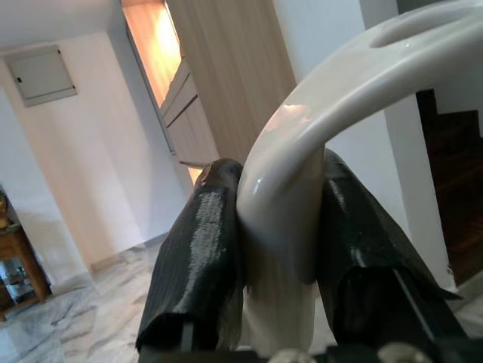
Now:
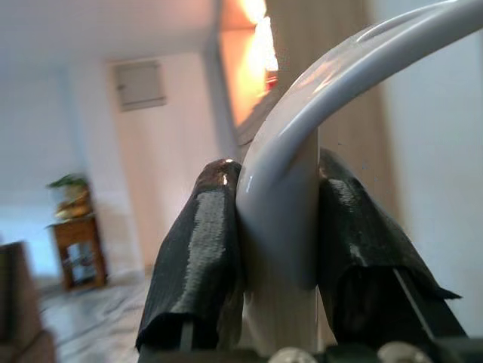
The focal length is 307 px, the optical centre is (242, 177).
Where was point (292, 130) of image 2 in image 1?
moved
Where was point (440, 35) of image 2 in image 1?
moved
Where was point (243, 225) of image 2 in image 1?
on the gripper
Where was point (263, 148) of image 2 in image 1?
moved
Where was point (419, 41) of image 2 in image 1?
moved
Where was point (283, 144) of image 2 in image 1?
moved
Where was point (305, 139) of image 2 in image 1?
on the gripper
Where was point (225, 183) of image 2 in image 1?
on the gripper
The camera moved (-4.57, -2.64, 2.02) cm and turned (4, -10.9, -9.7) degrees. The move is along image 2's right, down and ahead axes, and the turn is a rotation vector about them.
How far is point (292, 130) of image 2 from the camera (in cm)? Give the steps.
Same point in image 1: it moved, so can't triangulate
Estimated depth ≈ 6.1 cm
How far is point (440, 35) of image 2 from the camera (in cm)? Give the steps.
Same point in image 1: it moved, so can't triangulate
Estimated depth ≈ 7.7 cm
